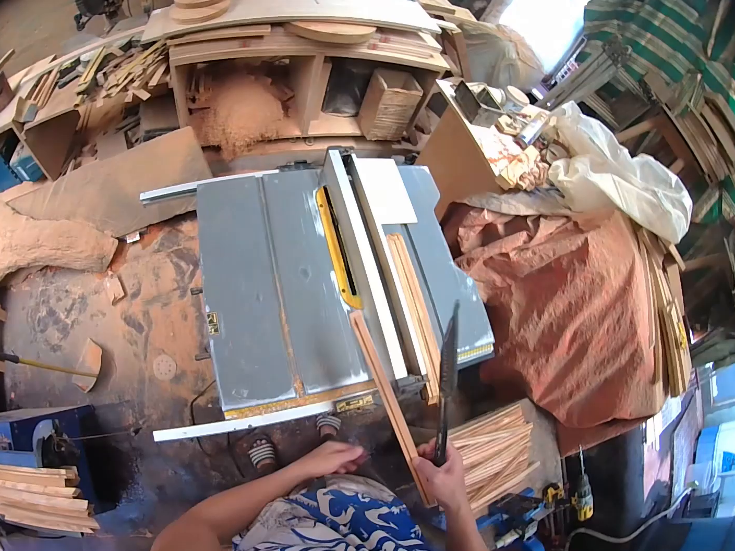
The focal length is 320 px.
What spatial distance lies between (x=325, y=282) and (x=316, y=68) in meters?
1.150

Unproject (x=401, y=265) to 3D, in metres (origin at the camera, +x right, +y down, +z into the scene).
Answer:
(0.079, -0.024, 0.748)

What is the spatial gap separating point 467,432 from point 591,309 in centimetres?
62.9

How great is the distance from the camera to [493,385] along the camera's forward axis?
1.379m

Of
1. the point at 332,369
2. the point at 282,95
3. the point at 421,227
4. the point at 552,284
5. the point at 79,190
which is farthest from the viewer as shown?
the point at 282,95

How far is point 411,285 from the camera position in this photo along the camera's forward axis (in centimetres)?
74.0

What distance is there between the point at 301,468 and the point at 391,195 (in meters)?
0.683

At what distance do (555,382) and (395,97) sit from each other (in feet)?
5.062

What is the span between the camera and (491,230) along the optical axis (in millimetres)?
1254

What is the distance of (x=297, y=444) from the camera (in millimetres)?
1326

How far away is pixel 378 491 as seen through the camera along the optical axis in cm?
56.2

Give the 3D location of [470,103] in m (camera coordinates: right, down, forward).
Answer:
(0.438, -0.720, 1.146)

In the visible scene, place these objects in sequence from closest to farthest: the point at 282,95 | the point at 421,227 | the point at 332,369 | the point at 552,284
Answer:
the point at 332,369 < the point at 421,227 < the point at 552,284 < the point at 282,95

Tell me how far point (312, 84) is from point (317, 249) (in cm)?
110.6

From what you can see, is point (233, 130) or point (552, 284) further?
point (233, 130)

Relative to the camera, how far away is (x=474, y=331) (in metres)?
0.780

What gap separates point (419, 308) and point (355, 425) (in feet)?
3.339

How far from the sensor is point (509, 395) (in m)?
1.287

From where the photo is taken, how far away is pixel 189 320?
1.428 meters

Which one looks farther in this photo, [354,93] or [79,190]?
[354,93]

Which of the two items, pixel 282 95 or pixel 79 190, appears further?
pixel 282 95

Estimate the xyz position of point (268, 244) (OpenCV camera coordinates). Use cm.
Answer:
(-22.6, -7.4, 71.3)

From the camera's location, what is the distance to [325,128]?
5.842 feet
